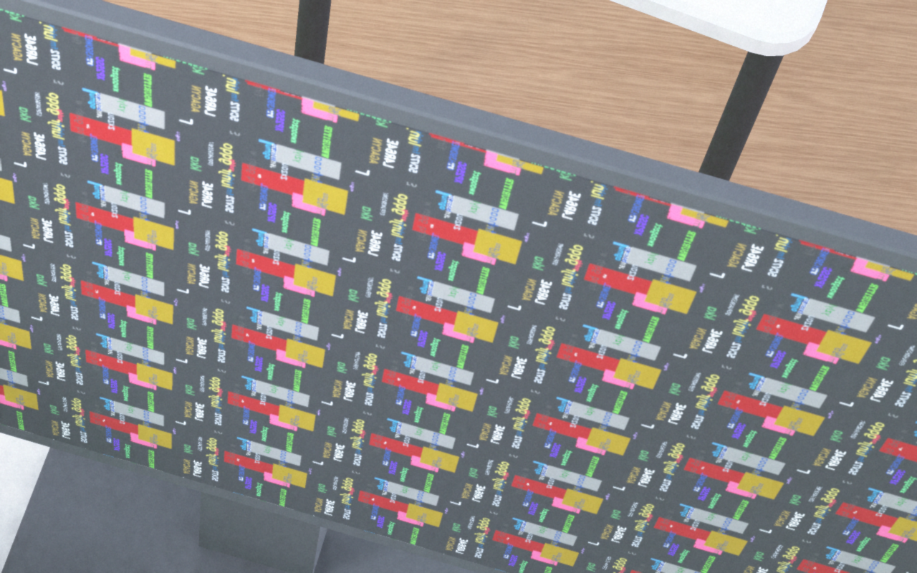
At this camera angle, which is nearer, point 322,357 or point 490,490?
point 322,357

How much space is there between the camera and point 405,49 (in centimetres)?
228.5

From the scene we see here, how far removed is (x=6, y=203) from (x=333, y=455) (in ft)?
0.604

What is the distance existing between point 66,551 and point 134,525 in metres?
0.033

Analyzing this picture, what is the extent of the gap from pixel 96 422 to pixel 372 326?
0.619 ft

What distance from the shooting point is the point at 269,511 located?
1002 millimetres

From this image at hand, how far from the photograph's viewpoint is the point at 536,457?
85.9cm

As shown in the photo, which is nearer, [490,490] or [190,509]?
[490,490]

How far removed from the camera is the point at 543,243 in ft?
2.370

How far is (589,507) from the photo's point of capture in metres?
0.886

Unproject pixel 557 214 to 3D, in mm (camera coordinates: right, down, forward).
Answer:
(31, -22, 705)

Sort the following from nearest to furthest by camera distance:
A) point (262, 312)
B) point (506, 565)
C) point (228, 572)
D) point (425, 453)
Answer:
1. point (262, 312)
2. point (425, 453)
3. point (506, 565)
4. point (228, 572)

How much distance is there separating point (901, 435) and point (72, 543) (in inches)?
17.36

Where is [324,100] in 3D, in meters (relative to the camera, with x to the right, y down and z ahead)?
(-0.040, -0.056, 0.684)

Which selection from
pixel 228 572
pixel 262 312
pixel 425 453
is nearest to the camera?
pixel 262 312

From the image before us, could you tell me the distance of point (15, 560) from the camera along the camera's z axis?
104.8cm

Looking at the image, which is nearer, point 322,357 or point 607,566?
point 322,357

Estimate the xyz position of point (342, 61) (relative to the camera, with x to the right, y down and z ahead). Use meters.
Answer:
(-0.116, -0.224, 2.270)

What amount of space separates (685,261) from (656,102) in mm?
1596

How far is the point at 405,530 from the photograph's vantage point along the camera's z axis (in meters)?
0.954

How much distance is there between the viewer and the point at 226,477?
955 mm

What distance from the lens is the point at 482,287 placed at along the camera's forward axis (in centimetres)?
75.7

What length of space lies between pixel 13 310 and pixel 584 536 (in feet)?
0.796
